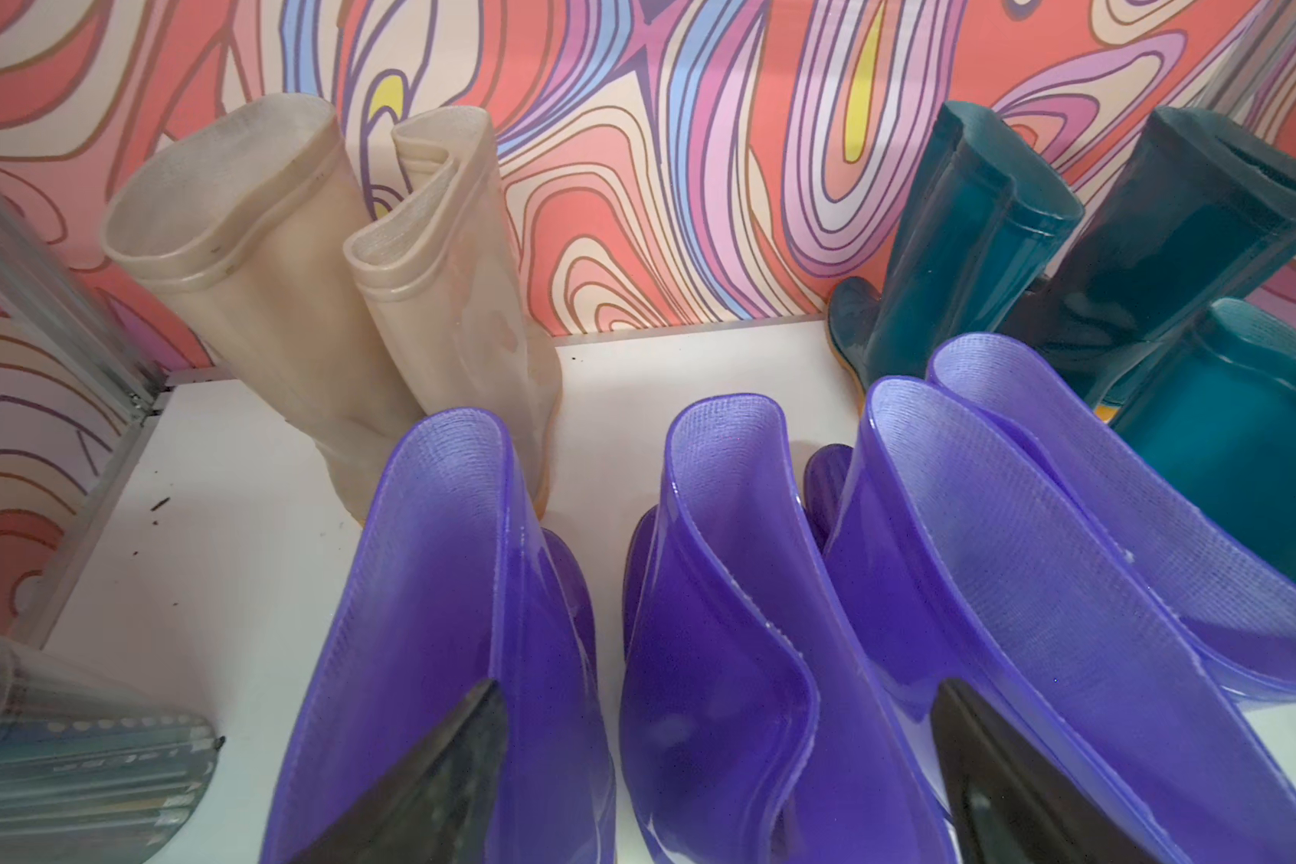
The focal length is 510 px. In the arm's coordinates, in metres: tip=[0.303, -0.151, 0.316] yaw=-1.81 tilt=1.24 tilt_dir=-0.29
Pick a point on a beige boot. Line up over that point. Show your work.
Beige boot: at (227, 223)
Where the gripper would land: (694, 768)
Gap right in the picture ≈ -0.217 m
Gap up in the picture ≈ 0.189 m
Picture right, in the arm's axes = (cos(yaw), sin(yaw)) = (cos(-1.81), sin(-1.81)) = (-0.237, -0.972)
Picture up, in the arm's axes = (-sin(yaw), cos(yaw)) = (0.972, -0.237)
Move = gap right × picture right + gap up × picture up = -0.217 × (-0.237, -0.972) + 0.189 × (0.972, -0.237) = (0.235, 0.166) m
Target = tip + move = (0.303, -0.151) + (0.235, 0.166) = (0.538, 0.015) m
Length of the move = √(0.235² + 0.166²) = 0.288 m
Lined up already (within 0.02 m)? 0.288 ≥ 0.02, so no
